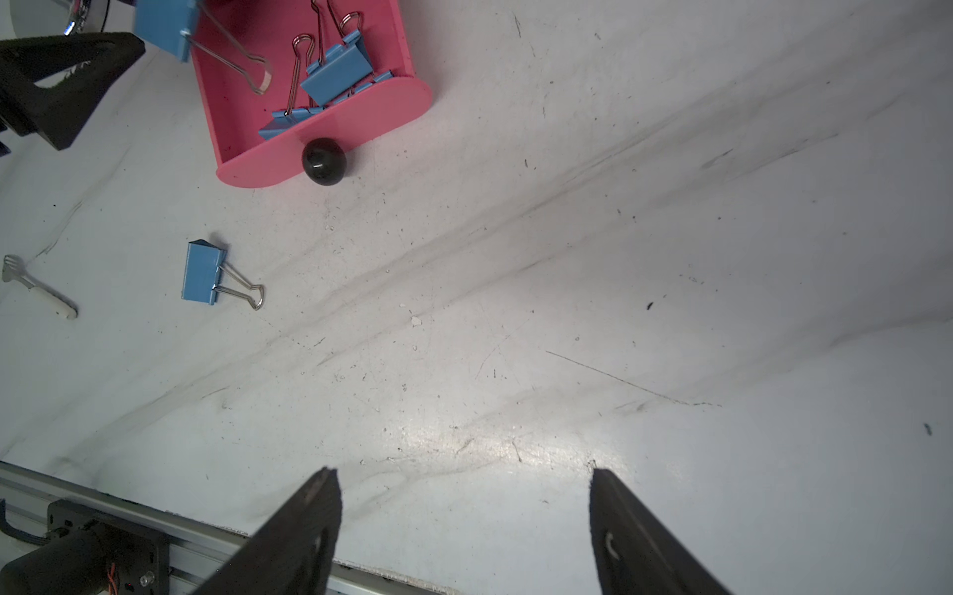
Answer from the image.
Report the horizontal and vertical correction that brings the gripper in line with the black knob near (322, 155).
0.102 m to the left, 0.066 m up
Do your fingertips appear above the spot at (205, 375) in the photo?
no
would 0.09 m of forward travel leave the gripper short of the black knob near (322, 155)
yes
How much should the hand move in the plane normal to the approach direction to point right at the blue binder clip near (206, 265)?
0.232 m to the left, 0.020 m down
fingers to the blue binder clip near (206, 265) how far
approximately 0.315 m
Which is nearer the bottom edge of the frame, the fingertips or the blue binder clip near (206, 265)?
the fingertips
